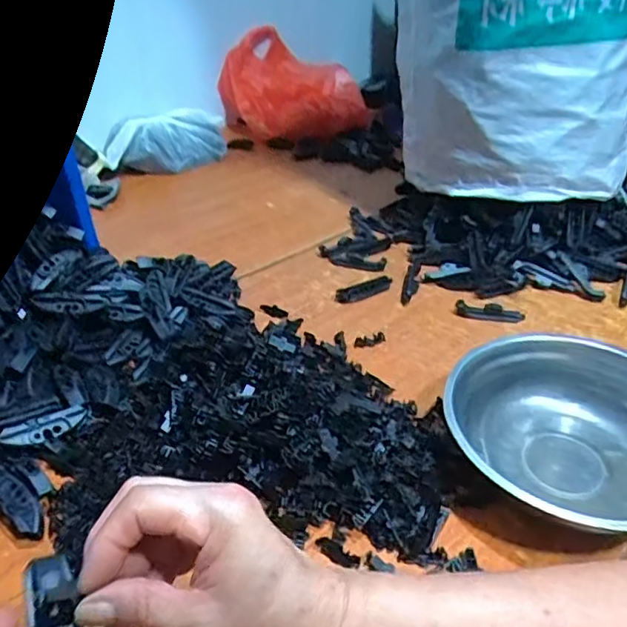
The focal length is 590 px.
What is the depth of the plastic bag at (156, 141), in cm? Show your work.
Edge pixels: (101, 157), (223, 135)
True size ≈ 22.0 cm
Size in pixels = sqrt((223 - 101)^2 + (157 - 135)^2) = 124 px
Distance = focal length * true size / size in pixels = 590 * 22.0 / 124 = 104.7 cm
